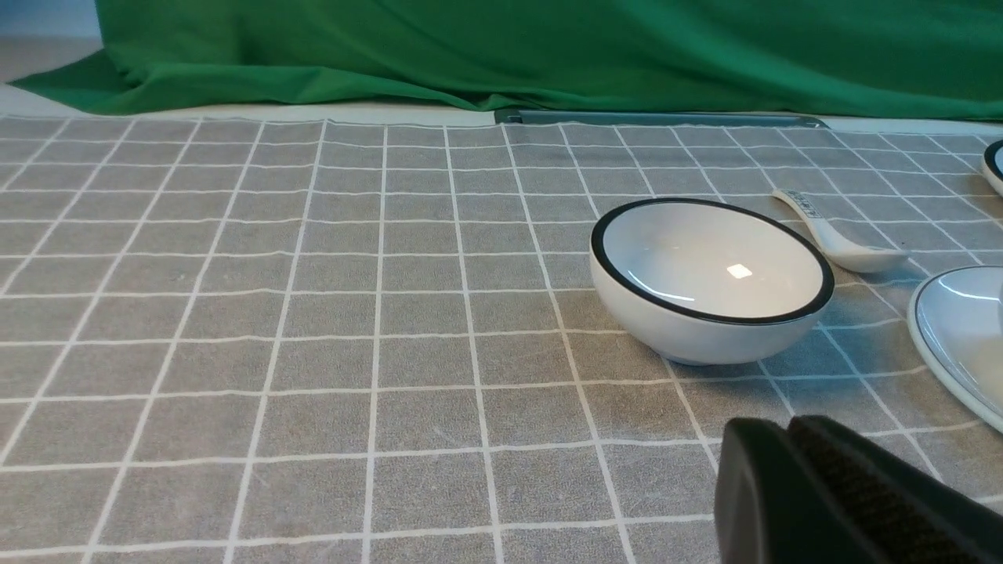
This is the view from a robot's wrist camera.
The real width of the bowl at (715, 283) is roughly 0.11 m.
